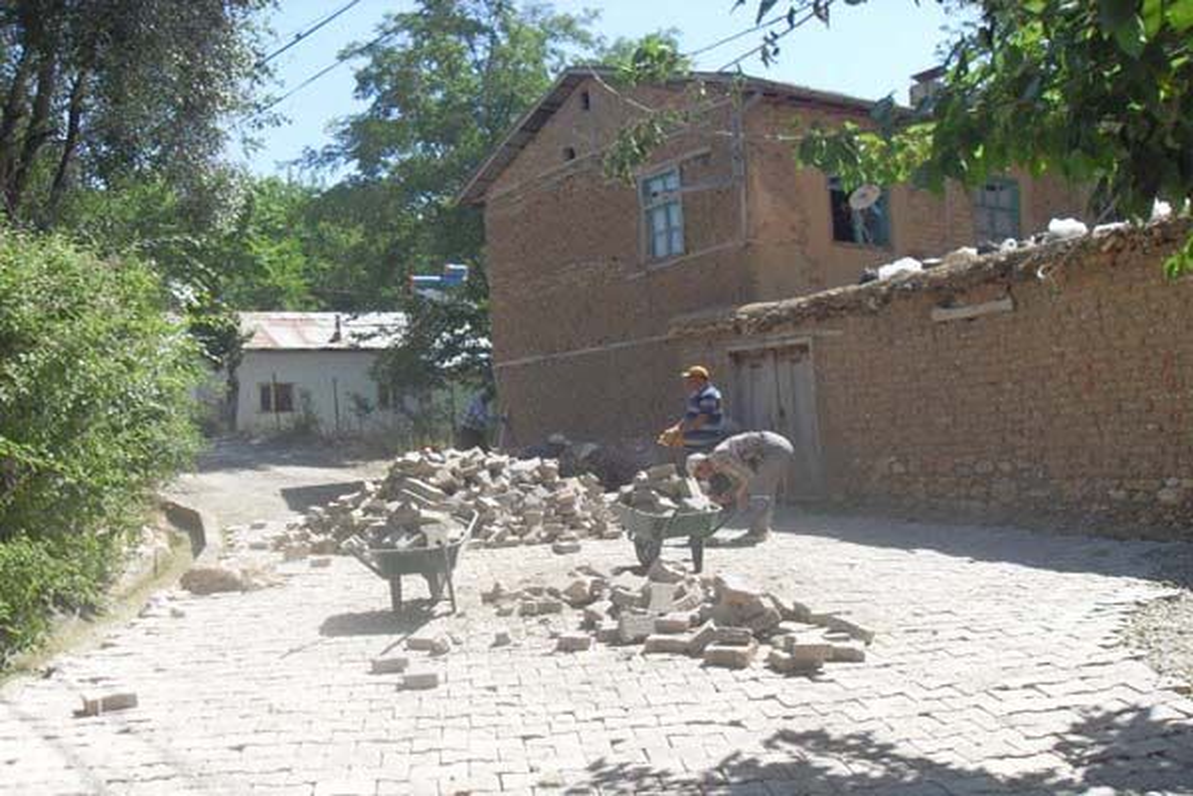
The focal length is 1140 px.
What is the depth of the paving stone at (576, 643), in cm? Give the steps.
Endpoints: (555, 642), (591, 642)
Physical span ≈ 22.2 cm
Apparent span = 591 - 555 = 36 px
Depth = focal length · physical span / apparent span = 1140 · 22.2 / 36 = 703.0 cm
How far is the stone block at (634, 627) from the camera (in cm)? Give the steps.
Endpoints: (616, 627), (655, 627)
Physical span ≈ 24.2 cm
Apparent span = 655 - 616 = 39 px
Depth = focal length · physical span / apparent span = 1140 · 24.2 / 39 = 707.4 cm
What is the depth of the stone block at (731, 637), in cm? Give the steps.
Endpoints: (714, 635), (753, 637)
Physical span ≈ 23.2 cm
Apparent span = √((753 - 714)² + (637 - 635)²) = 39 px
Depth = focal length · physical span / apparent span = 1140 · 23.2 / 39 = 678.2 cm
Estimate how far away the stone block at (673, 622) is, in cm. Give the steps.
Endpoints: (654, 623), (693, 620)
Physical span ≈ 24.4 cm
Apparent span = √((693 - 654)² + (623 - 620)²) = 39 px
Depth = focal length · physical span / apparent span = 1140 · 24.4 / 39 = 713.2 cm
